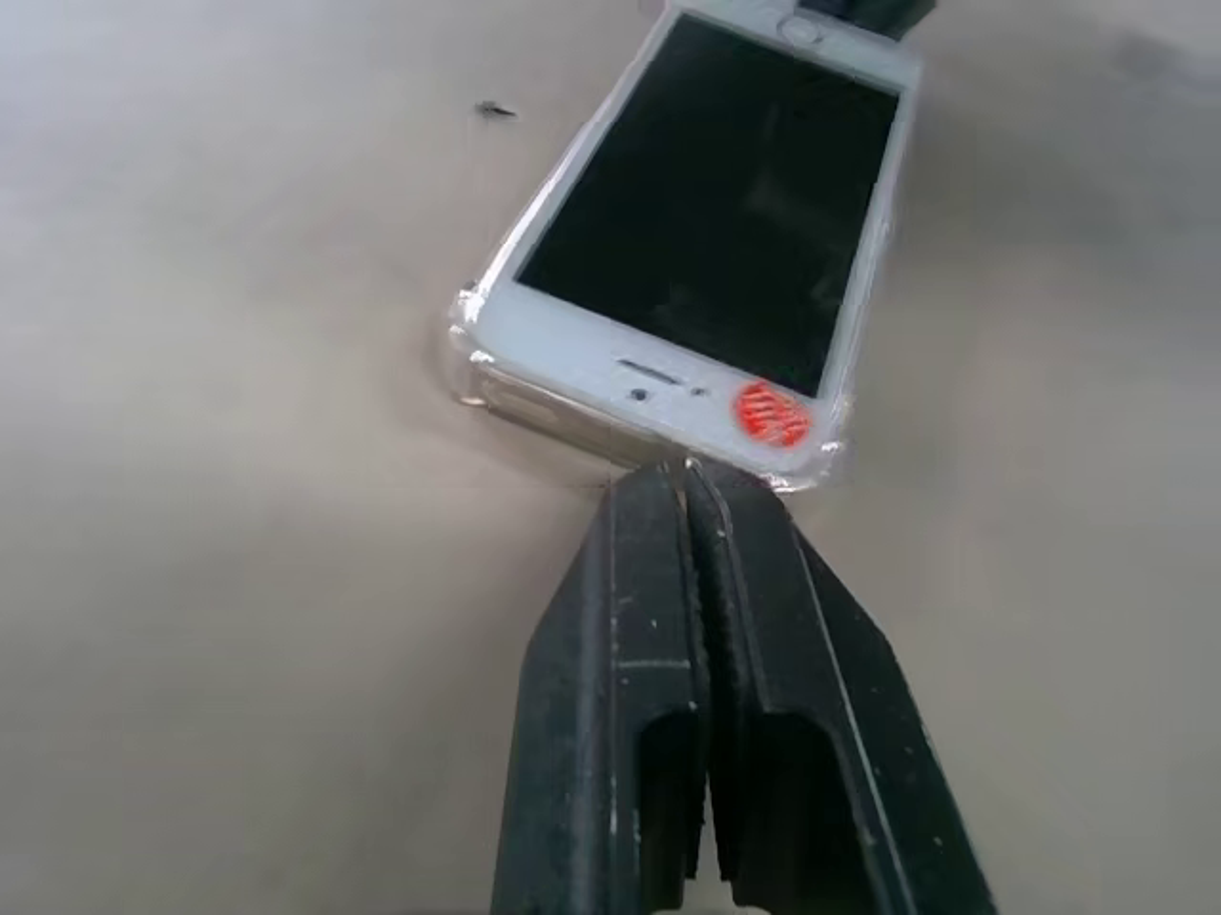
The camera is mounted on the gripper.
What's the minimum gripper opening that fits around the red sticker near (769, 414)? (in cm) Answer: 1.1 cm
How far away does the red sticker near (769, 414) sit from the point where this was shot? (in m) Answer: 0.110 m
